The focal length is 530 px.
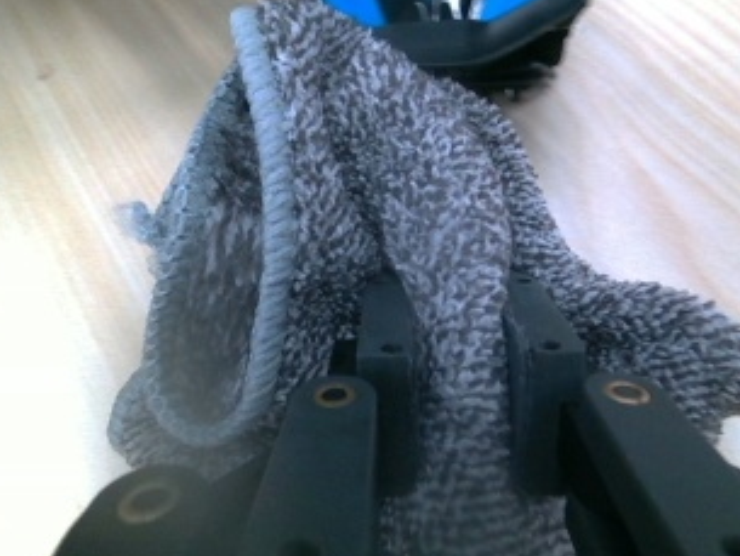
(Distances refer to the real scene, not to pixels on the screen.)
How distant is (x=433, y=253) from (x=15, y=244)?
0.13 m

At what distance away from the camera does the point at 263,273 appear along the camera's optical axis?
89 millimetres

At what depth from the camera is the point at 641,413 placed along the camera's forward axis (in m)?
0.06

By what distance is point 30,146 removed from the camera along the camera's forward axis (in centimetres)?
16.3

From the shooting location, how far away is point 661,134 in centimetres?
12.8

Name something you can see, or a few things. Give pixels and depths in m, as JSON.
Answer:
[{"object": "grey speckled cloth", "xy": [399, 219], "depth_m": 0.089}]

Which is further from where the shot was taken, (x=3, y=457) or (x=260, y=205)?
(x=3, y=457)

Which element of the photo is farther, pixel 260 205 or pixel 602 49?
pixel 602 49

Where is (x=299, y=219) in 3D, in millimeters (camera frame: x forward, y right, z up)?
(87, -11, 9)

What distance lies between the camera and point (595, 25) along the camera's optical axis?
5.62 inches

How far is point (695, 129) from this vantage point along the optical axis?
127 millimetres

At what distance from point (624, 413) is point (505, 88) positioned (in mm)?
97

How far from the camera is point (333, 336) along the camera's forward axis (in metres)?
0.09

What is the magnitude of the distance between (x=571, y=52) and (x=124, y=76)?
0.434 feet

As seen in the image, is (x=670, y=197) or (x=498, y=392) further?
(x=670, y=197)

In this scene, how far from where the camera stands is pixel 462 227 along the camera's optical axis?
0.277 feet

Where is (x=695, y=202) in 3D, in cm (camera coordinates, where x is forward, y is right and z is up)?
(12.1, 7.8, 1.8)
